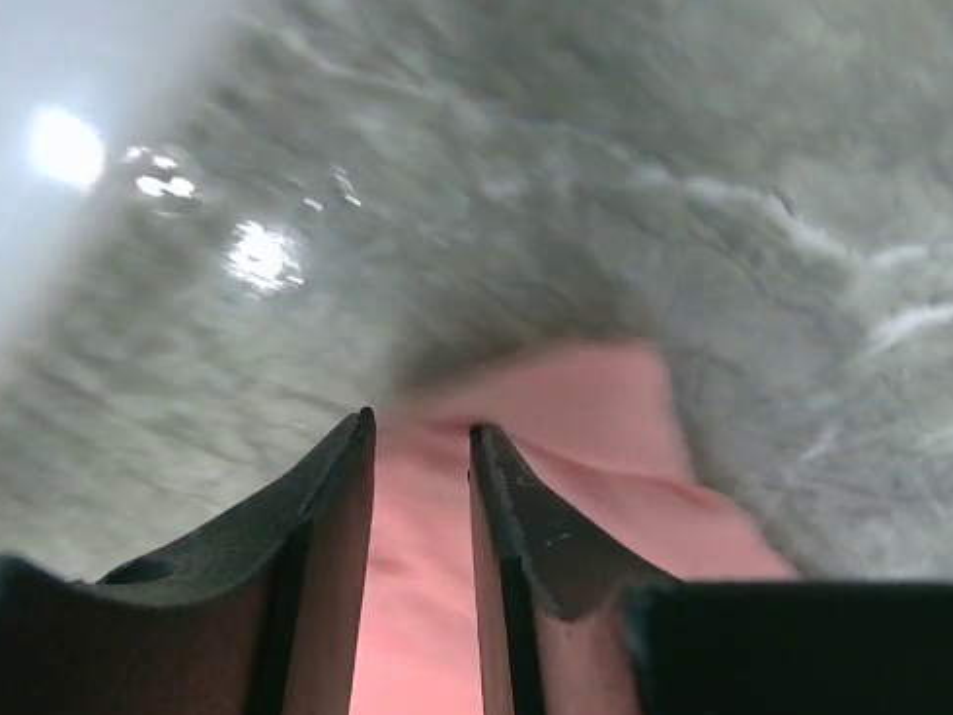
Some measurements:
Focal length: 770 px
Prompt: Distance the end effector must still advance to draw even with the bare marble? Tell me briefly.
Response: About 43 mm.

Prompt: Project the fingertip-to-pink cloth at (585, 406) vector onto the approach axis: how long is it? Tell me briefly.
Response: 12 mm forward.

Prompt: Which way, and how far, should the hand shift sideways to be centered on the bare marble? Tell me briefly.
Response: From here, 61 mm to the right.

